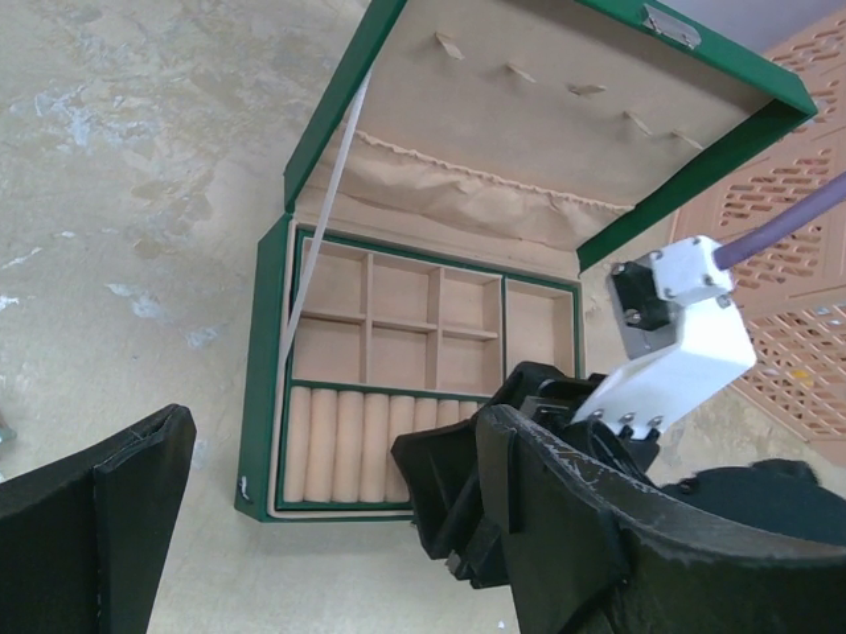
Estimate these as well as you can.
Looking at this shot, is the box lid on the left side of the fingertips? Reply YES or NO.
NO.

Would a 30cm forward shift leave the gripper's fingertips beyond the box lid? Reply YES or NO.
YES.

